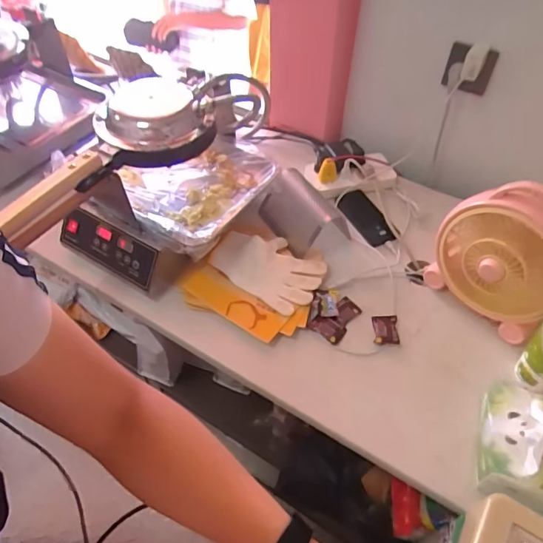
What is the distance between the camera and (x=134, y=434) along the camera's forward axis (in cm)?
36.0

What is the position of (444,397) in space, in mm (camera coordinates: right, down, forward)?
(268, 195, 698)

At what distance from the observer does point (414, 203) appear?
37.19 inches

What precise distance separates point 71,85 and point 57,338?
2.821 feet

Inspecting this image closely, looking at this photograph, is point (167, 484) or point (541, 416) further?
point (541, 416)

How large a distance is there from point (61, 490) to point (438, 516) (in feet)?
3.39

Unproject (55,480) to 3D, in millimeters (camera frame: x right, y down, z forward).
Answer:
(-601, 581, 1251)

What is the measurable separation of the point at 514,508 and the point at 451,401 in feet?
0.68

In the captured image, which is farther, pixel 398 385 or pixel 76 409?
pixel 398 385

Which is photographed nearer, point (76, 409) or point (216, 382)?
point (76, 409)

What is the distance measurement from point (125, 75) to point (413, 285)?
32.84 inches

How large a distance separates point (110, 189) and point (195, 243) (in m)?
0.20

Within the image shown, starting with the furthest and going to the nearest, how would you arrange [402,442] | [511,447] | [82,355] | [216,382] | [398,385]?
[216,382]
[398,385]
[402,442]
[511,447]
[82,355]

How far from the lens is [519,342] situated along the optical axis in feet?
2.37

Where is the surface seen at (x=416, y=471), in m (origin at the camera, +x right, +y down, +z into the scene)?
(0.200, 0.276, 0.621)

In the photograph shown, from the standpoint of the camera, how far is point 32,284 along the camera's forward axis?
0.31 metres

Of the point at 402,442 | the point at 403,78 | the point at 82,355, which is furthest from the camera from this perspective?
the point at 403,78

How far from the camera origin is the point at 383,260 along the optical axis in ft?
2.75

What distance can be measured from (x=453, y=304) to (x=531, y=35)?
0.69 metres

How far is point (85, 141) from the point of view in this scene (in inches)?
37.72

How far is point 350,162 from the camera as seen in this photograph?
3.081 feet

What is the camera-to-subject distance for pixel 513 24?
983 mm

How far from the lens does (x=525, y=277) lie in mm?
675
